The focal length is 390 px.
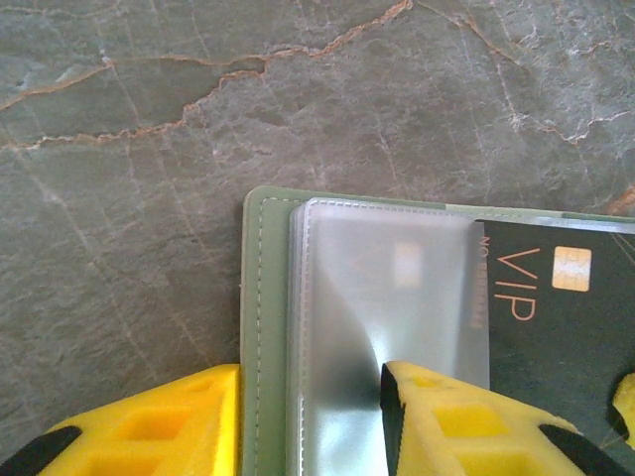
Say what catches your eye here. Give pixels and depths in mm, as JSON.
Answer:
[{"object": "sage-green card holder", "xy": [260, 327], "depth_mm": 90}]

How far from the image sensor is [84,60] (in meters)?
0.088

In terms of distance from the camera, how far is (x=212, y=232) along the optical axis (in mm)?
94

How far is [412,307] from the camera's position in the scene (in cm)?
9.6

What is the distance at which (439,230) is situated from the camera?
0.099 metres

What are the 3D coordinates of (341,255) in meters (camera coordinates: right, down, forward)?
(0.007, 0.004, 0.090)

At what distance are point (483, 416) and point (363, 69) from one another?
91mm

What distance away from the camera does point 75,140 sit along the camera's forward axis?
86mm

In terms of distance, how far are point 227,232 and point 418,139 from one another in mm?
62

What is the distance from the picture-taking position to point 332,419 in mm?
88

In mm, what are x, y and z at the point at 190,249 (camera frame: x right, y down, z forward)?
(-29, 2, 92)

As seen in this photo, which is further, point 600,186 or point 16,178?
point 600,186

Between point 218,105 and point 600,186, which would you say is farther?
point 600,186

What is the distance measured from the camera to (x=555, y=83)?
134mm

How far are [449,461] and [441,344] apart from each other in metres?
0.047

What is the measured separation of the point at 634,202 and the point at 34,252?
18.9 cm

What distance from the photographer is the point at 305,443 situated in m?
0.086
